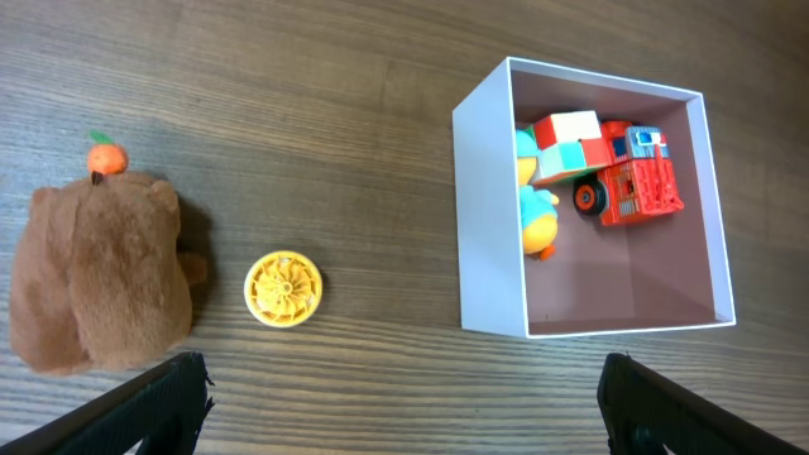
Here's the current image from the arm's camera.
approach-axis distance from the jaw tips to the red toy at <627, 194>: 249 millimeters.
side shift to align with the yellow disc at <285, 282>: 80 millimeters left.
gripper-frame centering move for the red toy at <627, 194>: 186 millimeters right, then 52 millimeters down.
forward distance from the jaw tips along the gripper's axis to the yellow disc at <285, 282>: 159 millimeters.
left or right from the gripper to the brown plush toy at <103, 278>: Left.
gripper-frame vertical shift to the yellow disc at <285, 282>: 81 millimeters down.
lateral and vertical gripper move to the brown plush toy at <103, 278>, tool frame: 145 millimeters left, then 35 millimeters down.
